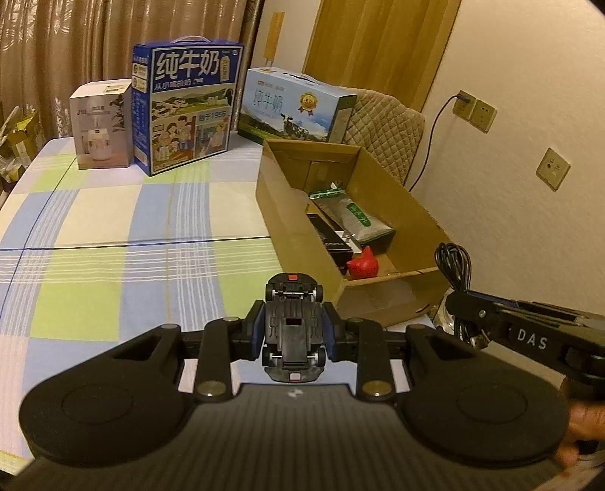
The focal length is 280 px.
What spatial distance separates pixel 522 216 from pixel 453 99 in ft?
1.525

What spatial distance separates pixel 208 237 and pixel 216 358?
40.2 cm

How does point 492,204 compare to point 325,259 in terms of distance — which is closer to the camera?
point 325,259

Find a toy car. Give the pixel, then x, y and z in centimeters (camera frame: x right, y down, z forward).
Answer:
(294, 329), at (0.0, 4.4, 13.4)

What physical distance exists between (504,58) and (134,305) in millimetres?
1087

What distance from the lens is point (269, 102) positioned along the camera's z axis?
2.176 feet

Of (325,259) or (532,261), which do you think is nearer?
(325,259)

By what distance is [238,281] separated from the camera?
40.4 centimetres

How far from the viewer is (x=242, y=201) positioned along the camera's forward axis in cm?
54.5

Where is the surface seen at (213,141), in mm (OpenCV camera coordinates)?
(-192, -232, 619)

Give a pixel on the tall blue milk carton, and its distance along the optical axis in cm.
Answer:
[188,110], 50.9 cm

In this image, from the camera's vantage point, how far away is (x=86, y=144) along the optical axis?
46.5cm

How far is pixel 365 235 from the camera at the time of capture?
18.35 inches

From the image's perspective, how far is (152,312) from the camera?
32.9 cm

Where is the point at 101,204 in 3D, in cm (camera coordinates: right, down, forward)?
(-36.8, -6.8, 44.5)

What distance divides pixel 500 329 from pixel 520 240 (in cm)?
71.8

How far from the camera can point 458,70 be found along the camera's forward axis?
72.3 cm

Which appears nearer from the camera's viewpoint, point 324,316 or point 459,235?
point 324,316

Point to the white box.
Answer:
[101, 125]

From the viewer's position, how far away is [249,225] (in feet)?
1.640
